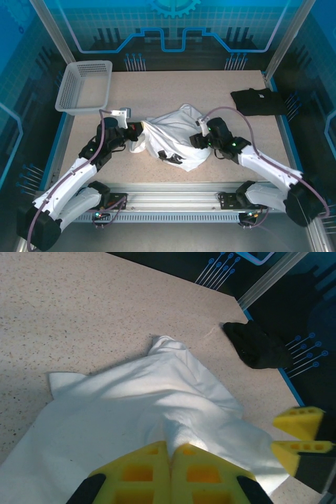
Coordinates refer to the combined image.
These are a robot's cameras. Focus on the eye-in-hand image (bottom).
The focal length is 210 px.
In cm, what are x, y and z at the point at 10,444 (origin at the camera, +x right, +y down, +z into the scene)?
(-17.4, 7.4, 22.3)

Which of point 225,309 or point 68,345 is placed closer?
point 68,345

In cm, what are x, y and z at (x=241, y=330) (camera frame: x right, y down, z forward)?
(22.2, -14.1, 60.9)

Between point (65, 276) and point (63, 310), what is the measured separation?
9.2 cm

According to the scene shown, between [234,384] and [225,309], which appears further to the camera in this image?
[225,309]

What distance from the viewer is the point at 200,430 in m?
0.312

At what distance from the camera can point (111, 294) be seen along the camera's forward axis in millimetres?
440

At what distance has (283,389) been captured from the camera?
656 mm

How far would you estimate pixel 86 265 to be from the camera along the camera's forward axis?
0.441 metres

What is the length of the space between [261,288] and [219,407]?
65.1 centimetres

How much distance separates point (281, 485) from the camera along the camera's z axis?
42.2 cm

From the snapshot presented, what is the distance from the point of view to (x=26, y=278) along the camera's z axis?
343mm

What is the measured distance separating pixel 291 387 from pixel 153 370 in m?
0.605

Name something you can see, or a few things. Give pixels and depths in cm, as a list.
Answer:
- white cloth [181, 433]: 8.6 cm

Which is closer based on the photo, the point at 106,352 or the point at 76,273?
the point at 106,352

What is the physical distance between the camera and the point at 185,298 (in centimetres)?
60.7

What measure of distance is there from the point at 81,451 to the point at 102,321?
0.246 meters

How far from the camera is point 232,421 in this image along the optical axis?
0.362 m
